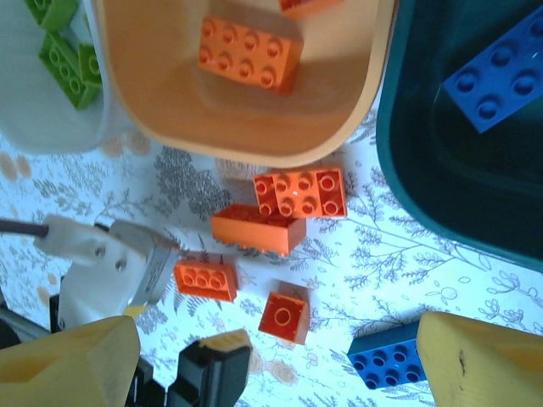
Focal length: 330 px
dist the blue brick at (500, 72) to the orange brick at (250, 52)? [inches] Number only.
5.1
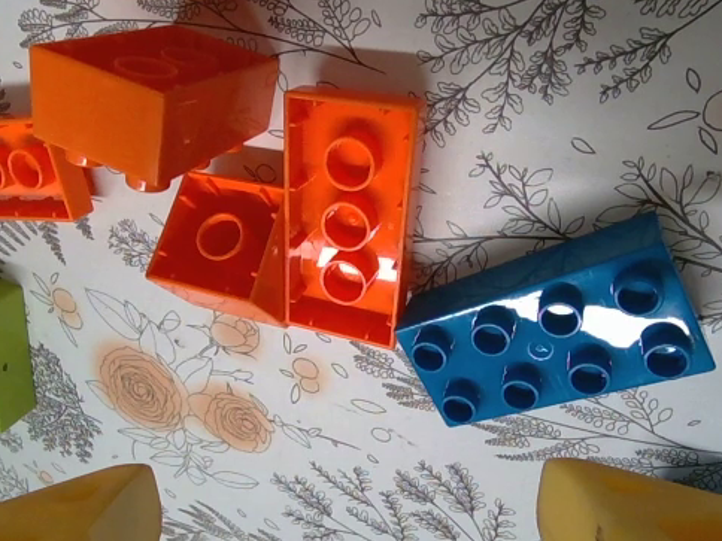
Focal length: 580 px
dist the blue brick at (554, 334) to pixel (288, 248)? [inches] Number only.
2.7
